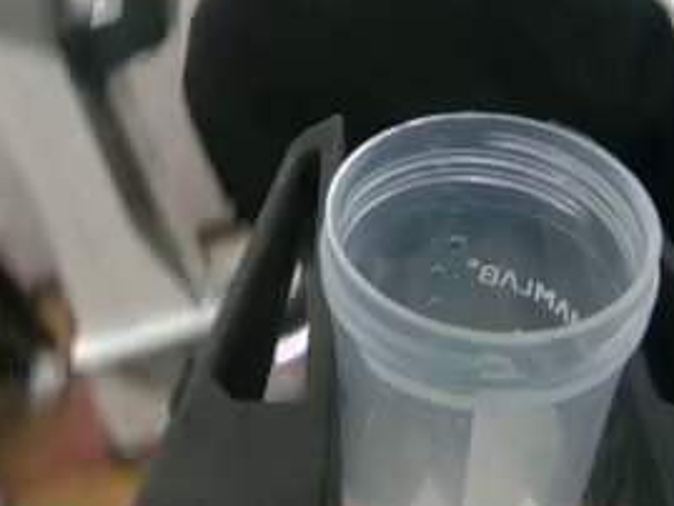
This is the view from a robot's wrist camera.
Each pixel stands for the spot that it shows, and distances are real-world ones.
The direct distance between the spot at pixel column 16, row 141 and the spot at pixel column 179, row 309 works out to 0.51 m.
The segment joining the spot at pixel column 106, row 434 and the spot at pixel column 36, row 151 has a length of 0.78 m.
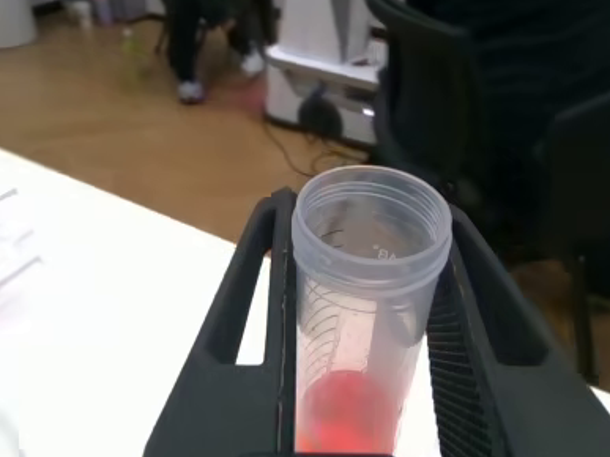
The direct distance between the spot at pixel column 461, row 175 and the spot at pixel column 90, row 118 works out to 1.79 m.
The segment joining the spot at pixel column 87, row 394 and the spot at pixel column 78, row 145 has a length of 1.83 m.
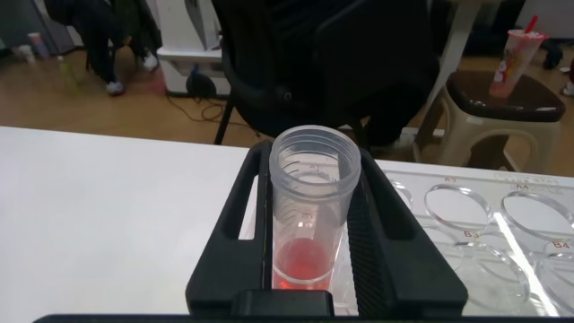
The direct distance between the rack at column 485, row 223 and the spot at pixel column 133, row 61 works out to 2.82 m.
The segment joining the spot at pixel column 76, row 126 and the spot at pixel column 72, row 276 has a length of 1.88 m.
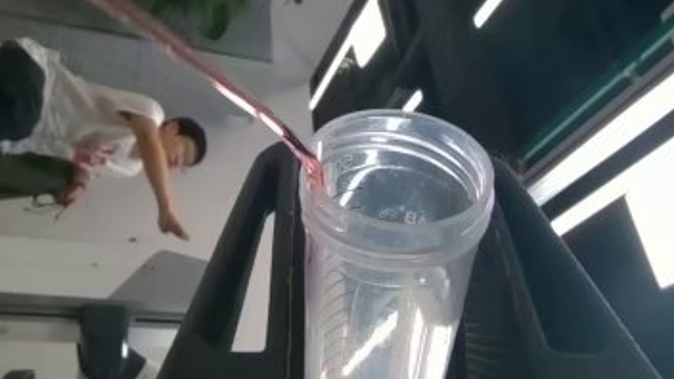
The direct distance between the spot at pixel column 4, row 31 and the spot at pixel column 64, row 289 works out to 1.79 m.
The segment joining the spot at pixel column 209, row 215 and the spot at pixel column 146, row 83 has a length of 0.79 m.
